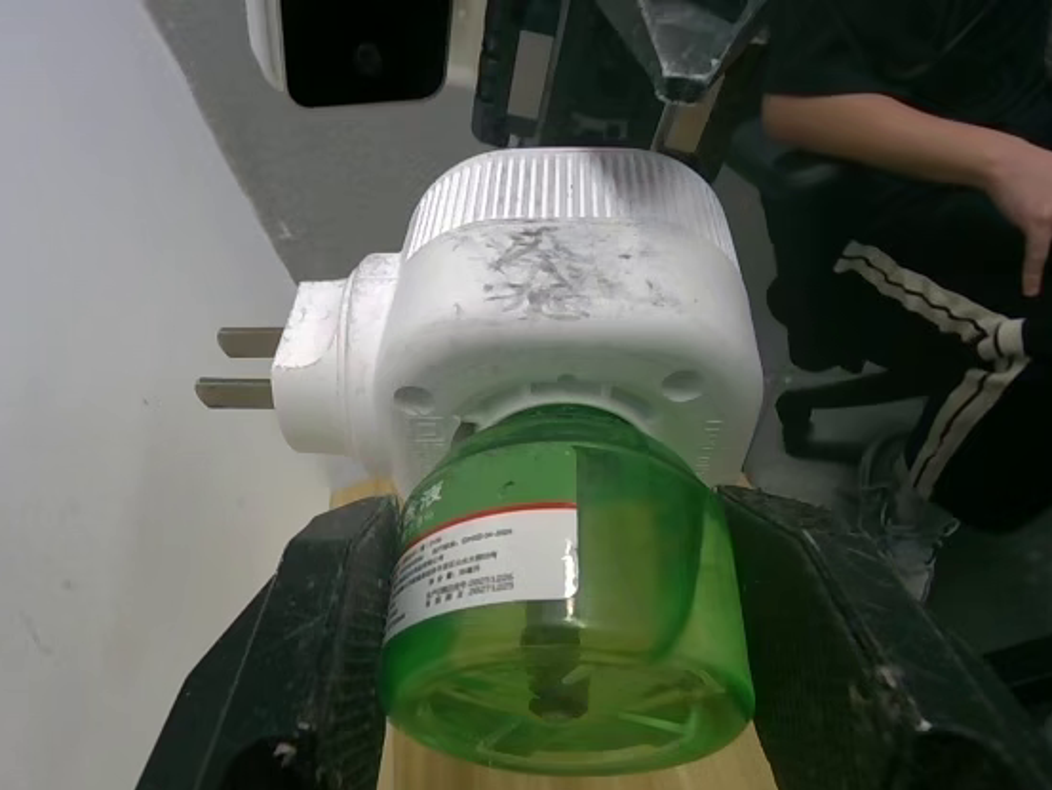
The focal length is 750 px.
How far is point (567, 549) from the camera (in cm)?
7.1
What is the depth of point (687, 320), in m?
0.087
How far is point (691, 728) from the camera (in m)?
0.080
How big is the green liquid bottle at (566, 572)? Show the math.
Physical size ≈ 4.5 cm
Opposite edges: (566, 406), (566, 773)
Apparent size = 773 - 406 = 367 px
